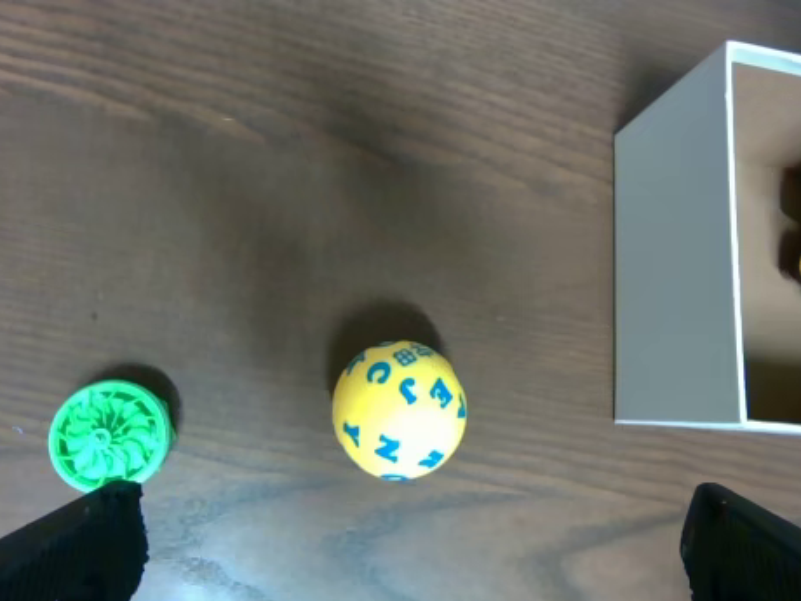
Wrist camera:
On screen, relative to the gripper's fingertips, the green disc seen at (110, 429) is higher.
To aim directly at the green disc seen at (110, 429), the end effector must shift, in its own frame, down.
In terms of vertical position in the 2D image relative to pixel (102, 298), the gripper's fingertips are further down.
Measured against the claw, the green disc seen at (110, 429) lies left.
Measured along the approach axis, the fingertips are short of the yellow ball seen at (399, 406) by 13.6 centimeters.
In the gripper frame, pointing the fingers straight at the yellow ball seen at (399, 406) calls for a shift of 0.2 centimeters to the left and 7.4 centimeters down.
